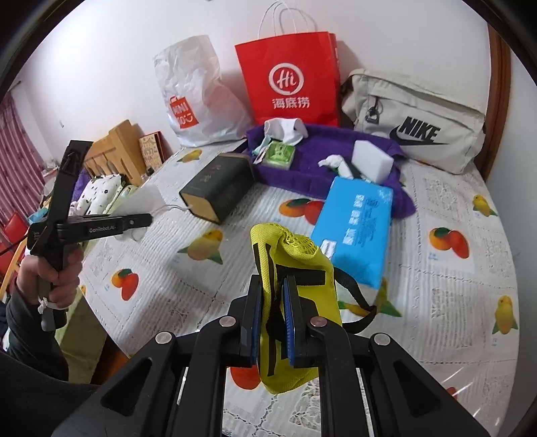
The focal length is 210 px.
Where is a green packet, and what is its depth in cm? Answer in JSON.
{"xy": [280, 154], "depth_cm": 38.6}
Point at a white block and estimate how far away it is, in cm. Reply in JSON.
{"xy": [373, 163], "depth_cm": 30.8}
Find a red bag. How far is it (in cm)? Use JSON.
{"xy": [291, 73], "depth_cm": 38.3}
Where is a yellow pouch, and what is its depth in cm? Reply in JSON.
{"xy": [282, 254], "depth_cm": 13.0}
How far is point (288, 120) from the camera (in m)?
0.444
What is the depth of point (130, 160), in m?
0.837
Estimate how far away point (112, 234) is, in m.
0.170
